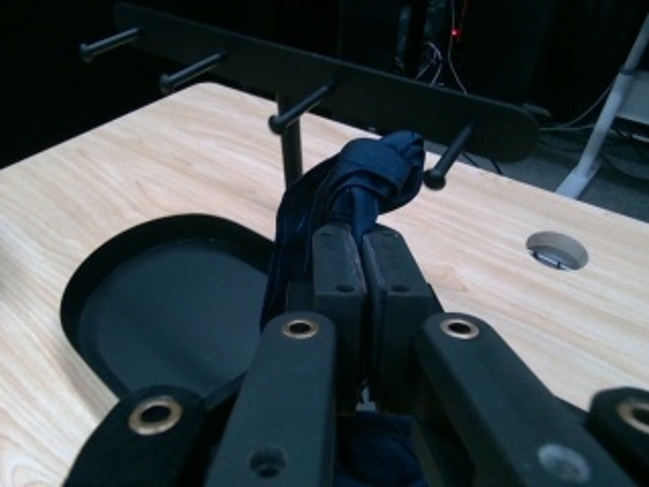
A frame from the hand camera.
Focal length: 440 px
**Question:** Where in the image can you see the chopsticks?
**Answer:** chopsticks not visible

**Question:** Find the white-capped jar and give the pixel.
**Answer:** can't see any white-capped jar

